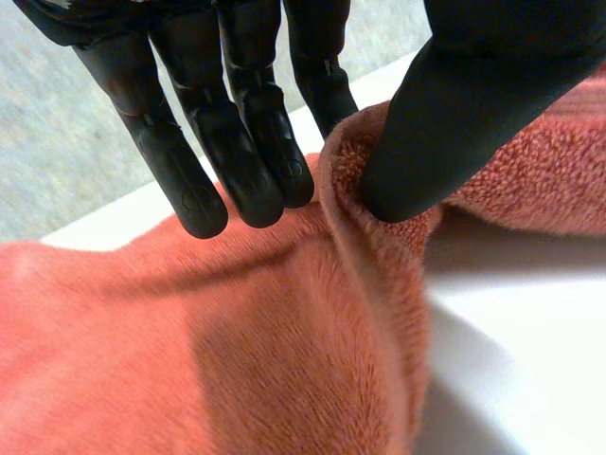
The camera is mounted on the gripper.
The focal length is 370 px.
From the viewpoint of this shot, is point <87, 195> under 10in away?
no

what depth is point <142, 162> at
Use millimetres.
593mm

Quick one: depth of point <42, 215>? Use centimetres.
55.8cm

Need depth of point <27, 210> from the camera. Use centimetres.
54.9cm

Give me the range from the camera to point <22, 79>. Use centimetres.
50.4cm

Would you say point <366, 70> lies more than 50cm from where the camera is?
yes

